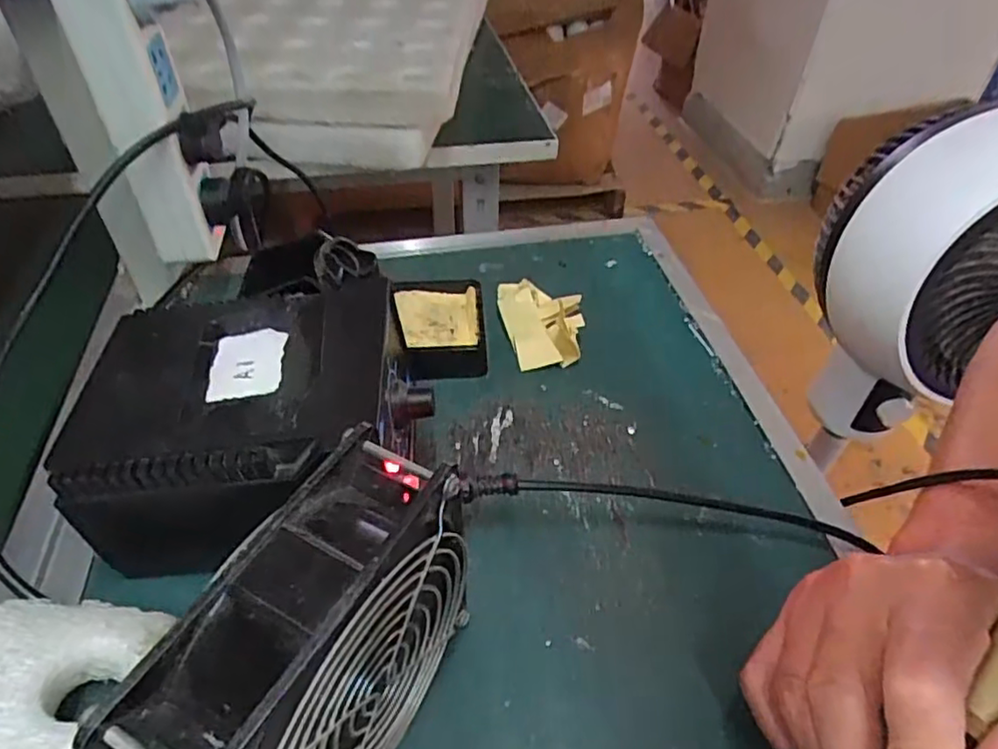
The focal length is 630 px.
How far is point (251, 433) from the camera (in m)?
0.265
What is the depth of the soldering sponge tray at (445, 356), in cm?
41.5
